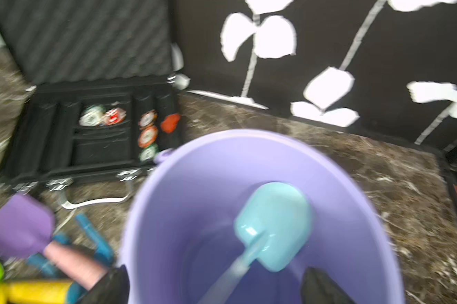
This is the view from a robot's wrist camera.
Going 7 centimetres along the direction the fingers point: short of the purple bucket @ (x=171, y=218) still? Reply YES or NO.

YES

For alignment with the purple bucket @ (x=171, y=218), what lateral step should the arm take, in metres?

left: 0.046 metres

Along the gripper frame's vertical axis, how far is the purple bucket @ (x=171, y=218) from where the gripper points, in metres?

down: 0.092 metres

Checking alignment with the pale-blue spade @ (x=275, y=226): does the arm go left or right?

right

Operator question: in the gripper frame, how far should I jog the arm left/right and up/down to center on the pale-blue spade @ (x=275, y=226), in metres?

right: 0.068 metres, down: 0.103 metres

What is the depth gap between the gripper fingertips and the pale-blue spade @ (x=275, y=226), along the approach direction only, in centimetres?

13.0 centimetres

